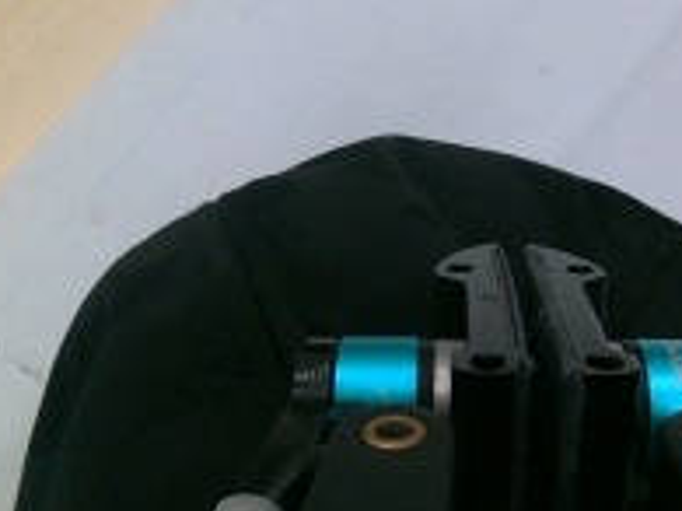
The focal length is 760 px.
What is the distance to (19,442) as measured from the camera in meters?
0.22

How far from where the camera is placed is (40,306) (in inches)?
9.17

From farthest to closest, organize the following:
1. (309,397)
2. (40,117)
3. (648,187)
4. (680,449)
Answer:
(40,117) > (648,187) > (309,397) > (680,449)

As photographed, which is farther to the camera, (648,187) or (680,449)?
(648,187)

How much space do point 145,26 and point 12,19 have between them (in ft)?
0.19

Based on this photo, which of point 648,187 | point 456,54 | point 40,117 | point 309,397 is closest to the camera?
point 309,397

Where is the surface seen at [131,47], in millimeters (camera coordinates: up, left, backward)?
(67, 67, -258)

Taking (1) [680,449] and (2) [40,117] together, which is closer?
(1) [680,449]

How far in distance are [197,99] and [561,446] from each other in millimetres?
195

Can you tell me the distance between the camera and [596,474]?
0.259ft

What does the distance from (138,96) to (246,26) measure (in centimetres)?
4.1

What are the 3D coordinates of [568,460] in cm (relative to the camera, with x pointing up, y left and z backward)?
(-2.2, -2.5, -8.0)

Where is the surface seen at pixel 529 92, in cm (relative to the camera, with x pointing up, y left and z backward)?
(5.1, -6.0, -23.6)

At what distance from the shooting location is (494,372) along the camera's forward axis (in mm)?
80

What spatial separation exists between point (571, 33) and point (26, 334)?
190 mm

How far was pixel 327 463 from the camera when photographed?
0.07m

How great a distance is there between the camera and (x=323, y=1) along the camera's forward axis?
25.5 centimetres

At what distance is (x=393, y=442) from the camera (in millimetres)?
71

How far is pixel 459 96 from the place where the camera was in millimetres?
238

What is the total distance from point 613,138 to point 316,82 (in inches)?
3.74

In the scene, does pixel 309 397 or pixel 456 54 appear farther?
pixel 456 54

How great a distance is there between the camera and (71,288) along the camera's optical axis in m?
0.23
